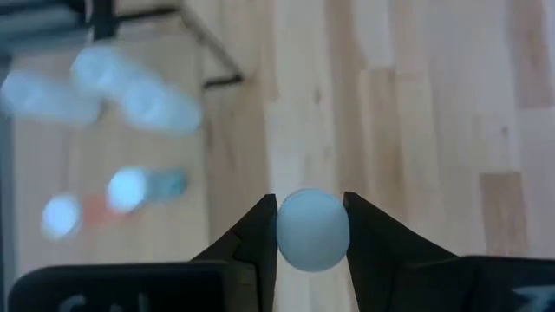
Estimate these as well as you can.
- From the camera, how far is point (333, 205)? Answer in inches. Tell me briefly.
- Maybe 3.6 inches.
- As seen in the photo, which lies farther from the camera: point (272, 180) or the small pale-blue medicine bottle at pixel (312, 233)? Tell me briefly.
- I'd go with point (272, 180).
- distance camera point (127, 164)
Answer in inches. Tell me briefly.
- Depth: 10.0 inches.
- Pick the nearer of point (78, 197) and point (301, 205). Tell me briefly.
- Point (301, 205).
- distance camera point (345, 86)
Answer in inches. Tell me briefly.
- It's about 14.7 inches away.
- How far is it from point (78, 197) over to the small pale-blue medicine bottle at pixel (312, 233)? Answer in inches. Tell me briefly.
- Close to 10.4 inches.
